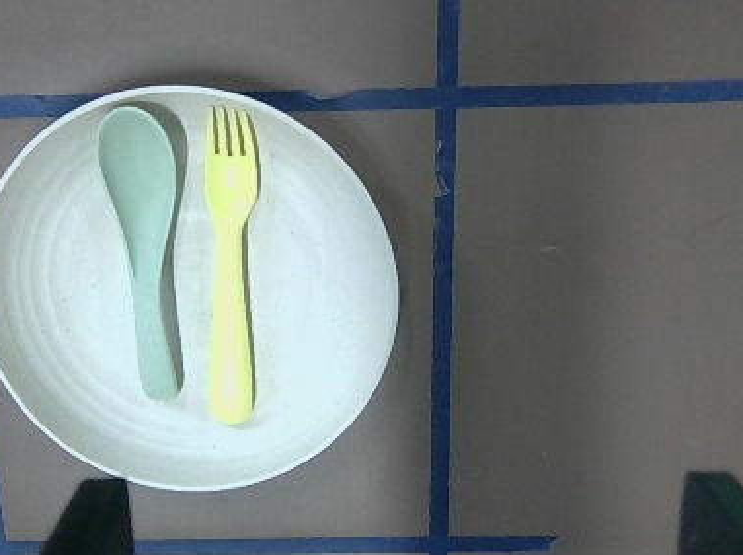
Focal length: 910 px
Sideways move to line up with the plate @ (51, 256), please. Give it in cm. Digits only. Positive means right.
-15.7
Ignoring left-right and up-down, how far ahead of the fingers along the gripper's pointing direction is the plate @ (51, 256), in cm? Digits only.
28.4
